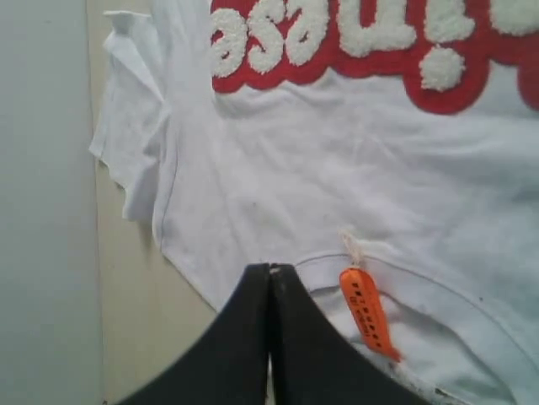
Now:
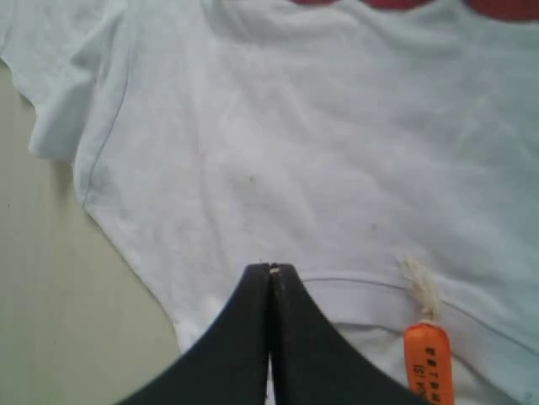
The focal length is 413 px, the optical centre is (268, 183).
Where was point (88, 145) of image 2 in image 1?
[159, 206]
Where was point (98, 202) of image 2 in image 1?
[168, 244]
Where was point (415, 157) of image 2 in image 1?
[336, 168]
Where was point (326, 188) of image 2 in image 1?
[295, 200]
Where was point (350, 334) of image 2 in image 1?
[326, 296]
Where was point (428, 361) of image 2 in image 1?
[356, 292]
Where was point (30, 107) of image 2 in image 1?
[122, 189]
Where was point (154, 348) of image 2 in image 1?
hidden
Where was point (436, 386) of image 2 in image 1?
[367, 310]
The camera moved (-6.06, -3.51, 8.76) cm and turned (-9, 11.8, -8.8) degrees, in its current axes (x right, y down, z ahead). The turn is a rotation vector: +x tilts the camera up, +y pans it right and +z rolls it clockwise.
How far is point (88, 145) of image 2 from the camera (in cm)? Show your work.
Match in image 1: (159, 206)
Lens distortion: small
Without the rotation = (159, 206) rotated by (9, -11.8, 8.8) degrees = (63, 115)
Shift in y = 115 − 145 = -30 px
Pixels from centre = 115 − 183 = -68 px
Depth = (focal length × move down − pixels from centre × move ahead) ÷ shift = (413 × (-3.51) − (-68) × 8.76) ÷ (-30) = (-1449.63 − (-595.68)) ÷ (-30) = -853.95 ÷ (-30) = 28.5 cm
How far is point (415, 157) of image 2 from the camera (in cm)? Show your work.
Match in image 1: (336, 168)
Lens distortion: small
Without the rotation = (336, 168) rotated by (9, -11.8, 8.8) degrees = (257, 107)
Shift in x = 257 − 415 = -158 px
Pixels from centre = 257 − 268 = -11 px
Depth = (focal length × move right − pixels from centre × move ahead) ÷ shift = (413 × (-6.06) − (-11) × 8.76) ÷ (-158) = (-2502.78 − (-96.36)) ÷ (-158) = -2406.42 ÷ (-158) = 15.2 cm
